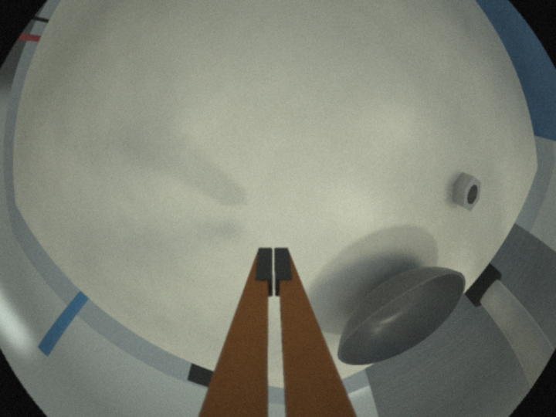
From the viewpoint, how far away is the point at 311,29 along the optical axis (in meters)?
0.090

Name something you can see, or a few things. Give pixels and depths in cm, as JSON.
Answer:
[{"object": "nut", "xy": [462, 190], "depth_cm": 12.0}, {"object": "bowl", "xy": [400, 315], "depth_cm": 19.1}]

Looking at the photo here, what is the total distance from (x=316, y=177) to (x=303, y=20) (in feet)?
0.384

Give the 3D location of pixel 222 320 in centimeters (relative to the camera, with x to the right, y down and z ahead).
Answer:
(-6.3, 12.8, 19.0)

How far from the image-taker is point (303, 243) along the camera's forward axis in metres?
0.151

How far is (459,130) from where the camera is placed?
0.113 m

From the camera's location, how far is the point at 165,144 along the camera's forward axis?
11.9 cm

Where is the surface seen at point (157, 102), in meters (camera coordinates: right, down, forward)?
(-0.088, -0.077, 0.106)

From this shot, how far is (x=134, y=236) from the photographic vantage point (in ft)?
0.484

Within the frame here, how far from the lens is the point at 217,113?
0.113m

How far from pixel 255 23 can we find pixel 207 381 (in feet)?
5.104

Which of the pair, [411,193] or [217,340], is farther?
[217,340]

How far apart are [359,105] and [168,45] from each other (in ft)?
0.481

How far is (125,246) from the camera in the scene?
152mm

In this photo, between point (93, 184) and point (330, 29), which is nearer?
point (330, 29)

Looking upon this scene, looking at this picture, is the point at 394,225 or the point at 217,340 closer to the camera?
the point at 394,225

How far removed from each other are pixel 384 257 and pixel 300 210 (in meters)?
0.098

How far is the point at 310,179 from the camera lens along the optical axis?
0.132 metres
